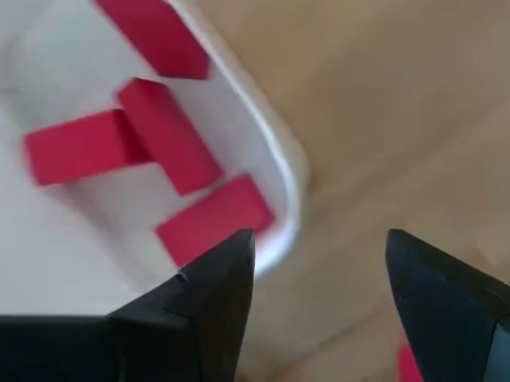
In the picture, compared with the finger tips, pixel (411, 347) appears lower.
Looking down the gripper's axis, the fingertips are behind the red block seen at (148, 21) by 7.5 centimeters.
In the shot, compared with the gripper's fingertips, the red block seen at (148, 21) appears higher.
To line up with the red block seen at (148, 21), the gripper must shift left.
